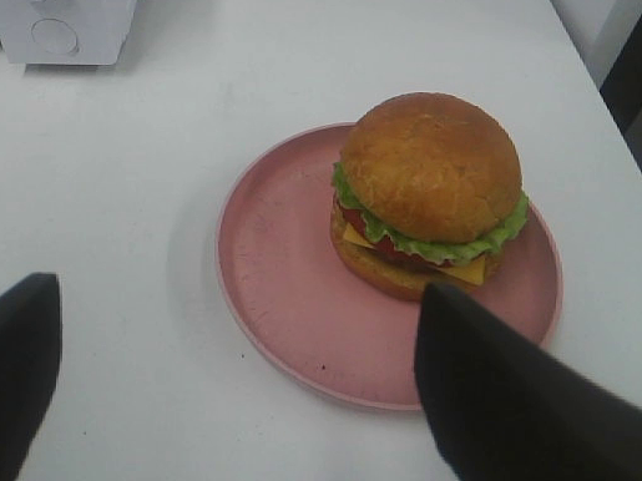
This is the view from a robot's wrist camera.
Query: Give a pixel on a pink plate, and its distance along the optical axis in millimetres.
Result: (277, 271), 391 mm
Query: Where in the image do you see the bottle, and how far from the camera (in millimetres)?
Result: The camera can't see the bottle from here.
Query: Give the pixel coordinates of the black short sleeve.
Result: I can't find the black short sleeve in this picture.
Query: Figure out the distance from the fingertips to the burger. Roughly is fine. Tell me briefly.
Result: My estimate: 228 mm.
